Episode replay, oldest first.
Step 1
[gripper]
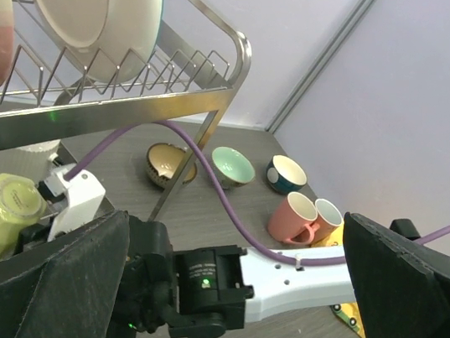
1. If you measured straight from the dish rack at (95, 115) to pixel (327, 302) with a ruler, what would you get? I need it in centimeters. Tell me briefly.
Best guess: 28.5 cm.
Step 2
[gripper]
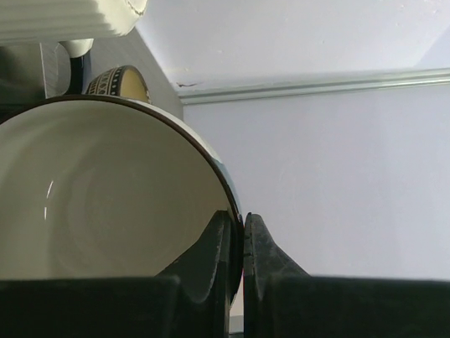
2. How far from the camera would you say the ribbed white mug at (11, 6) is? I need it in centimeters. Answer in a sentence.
It's about 10.6 cm away.
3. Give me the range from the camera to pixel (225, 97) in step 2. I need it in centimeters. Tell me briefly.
93.1 cm from the camera.
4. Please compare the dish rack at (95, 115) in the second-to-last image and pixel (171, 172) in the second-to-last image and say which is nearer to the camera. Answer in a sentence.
That's the dish rack at (95, 115) in the second-to-last image.
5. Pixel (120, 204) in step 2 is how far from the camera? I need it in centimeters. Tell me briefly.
17.2 cm from the camera.
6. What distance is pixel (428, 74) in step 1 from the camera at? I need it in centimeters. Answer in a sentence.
The camera is 87.8 cm from pixel (428, 74) in step 1.
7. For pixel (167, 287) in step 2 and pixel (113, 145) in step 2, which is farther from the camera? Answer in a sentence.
The farther one is pixel (113, 145) in step 2.
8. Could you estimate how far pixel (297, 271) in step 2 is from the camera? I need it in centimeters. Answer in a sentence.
Its depth is about 8.4 cm.
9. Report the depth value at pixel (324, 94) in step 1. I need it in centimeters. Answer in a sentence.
I'd estimate 111.0 cm.
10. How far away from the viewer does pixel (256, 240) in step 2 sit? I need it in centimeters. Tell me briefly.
Maybe 10.6 cm.
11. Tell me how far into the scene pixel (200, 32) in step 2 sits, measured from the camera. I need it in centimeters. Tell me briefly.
66.7 cm from the camera.
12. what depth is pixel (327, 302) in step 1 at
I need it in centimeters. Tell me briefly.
About 36.8 cm.
